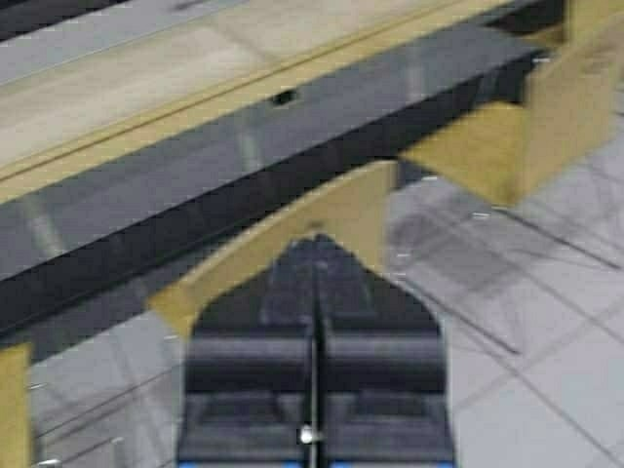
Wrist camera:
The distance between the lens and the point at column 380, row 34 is 1.63 m.
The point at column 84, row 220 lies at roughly 1.94 m from the camera.
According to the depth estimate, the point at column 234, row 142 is 2.08 m from the camera.
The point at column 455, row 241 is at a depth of 1.99 m.
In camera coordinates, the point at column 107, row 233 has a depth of 1.99 m.
